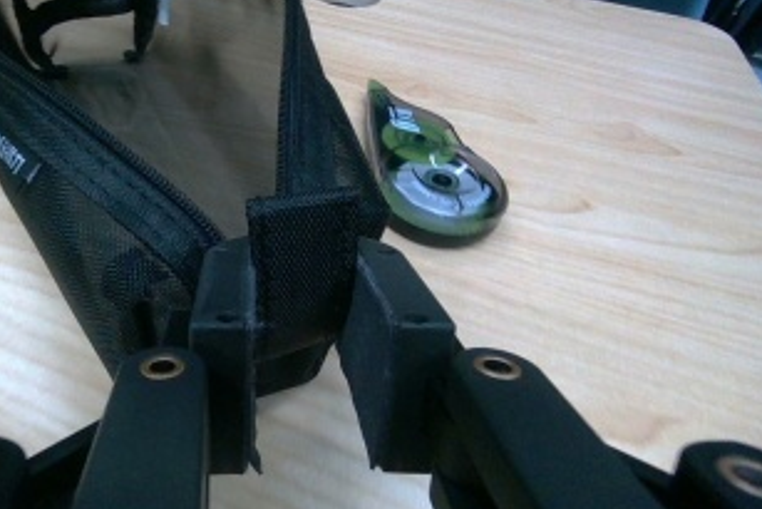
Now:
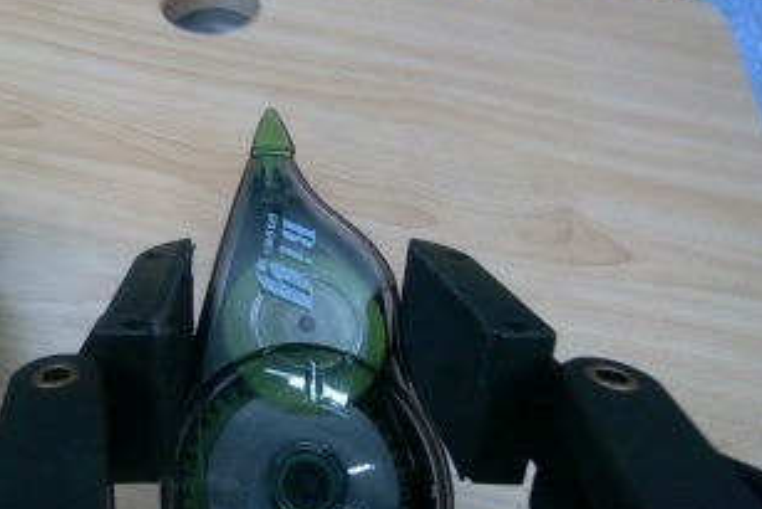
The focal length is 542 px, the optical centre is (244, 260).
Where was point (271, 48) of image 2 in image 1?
[394, 19]
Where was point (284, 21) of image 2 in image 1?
[399, 5]
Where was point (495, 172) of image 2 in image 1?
[572, 100]
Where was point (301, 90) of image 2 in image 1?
[421, 43]
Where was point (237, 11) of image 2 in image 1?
[359, 0]
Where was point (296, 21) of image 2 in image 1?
[409, 6]
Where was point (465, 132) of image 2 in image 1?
[546, 78]
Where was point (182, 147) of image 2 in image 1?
[340, 64]
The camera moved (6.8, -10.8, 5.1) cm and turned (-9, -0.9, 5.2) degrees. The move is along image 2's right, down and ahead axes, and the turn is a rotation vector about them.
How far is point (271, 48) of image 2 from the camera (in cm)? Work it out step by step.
In image 1: (394, 19)
Lens distortion: small
Corrected for the turn = (394, 19) rotated by (9, 0.9, -5.2) degrees = (389, -108)
Parallax in y = -108 − 48 = -156 px
Pixels from centre = -108 − 260 = -368 px
Depth = (focal length × move down − pixels from centre × move ahead) / parallax = (542 × (-10.8) − (-368) × 5.1) / (-156) = (-5853.6 − (-1876.8)) / (-156) = -3976.8 / (-156) = 25.5 cm
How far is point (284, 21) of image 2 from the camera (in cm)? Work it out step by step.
In image 1: (399, 5)
Lens distortion: small
Corrected for the turn = (399, 5) rotated by (9, 0.9, -5.2) degrees = (393, -125)
Parallax in y = -125 − 21 = -146 px
Pixels from centre = -125 − 260 = -385 px
Depth = (focal length × move down − pixels from centre × move ahead) / parallax = (542 × (-10.8) − (-385) × 5.1) / (-146) = (-5853.6 − (-1963.5)) / (-146) = -3890.1 / (-146) = 26.6 cm
